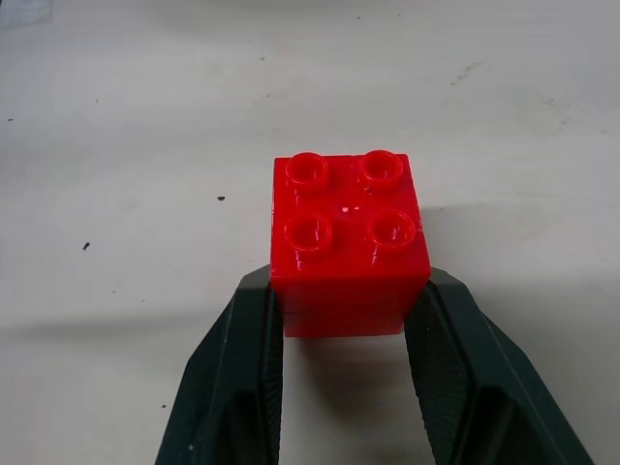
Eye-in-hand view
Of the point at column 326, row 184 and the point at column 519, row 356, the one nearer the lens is the point at column 519, row 356.
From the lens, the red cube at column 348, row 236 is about 0.08 m away.
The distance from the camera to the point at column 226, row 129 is 0.14 m.
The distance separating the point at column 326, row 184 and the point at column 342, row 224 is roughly 0.01 m.
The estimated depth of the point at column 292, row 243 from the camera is 0.07 m.
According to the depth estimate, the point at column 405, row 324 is 0.09 m from the camera.
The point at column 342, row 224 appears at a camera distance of 0.08 m.
